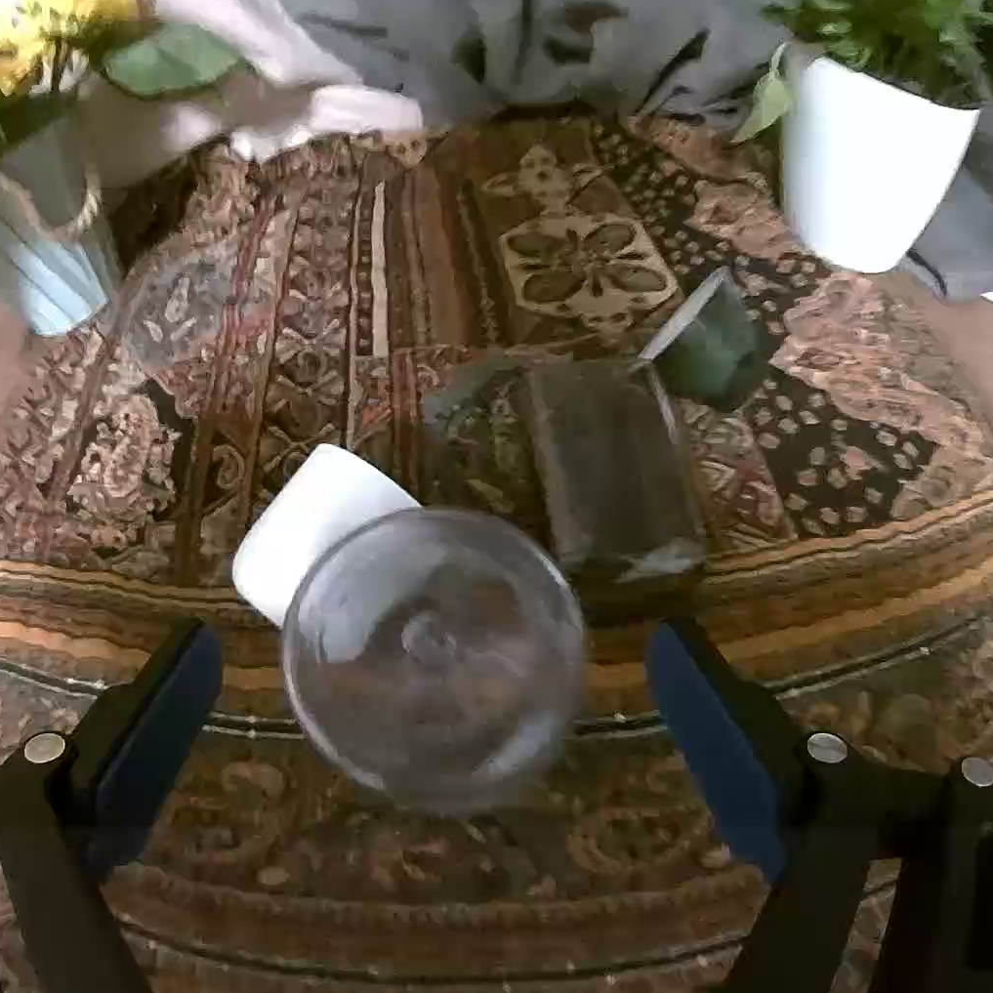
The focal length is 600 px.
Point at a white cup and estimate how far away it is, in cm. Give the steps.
Position in the image: (335, 495)
Edge pixels: (245, 599), (376, 468)
Span in the image = sqrt((376 - 245)^2 + (599 - 468)^2) = 185 px
Real span: about 6.9 cm
Depth = focal length * real span / span in the image = 600 * 6.9 / 185 = 22.4 cm
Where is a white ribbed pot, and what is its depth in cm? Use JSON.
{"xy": [872, 155], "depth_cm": 25.6}
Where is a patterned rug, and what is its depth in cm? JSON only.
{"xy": [883, 574], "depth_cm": 22.1}
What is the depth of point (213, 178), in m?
0.489
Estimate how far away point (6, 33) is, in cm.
24.0
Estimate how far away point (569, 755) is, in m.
0.206
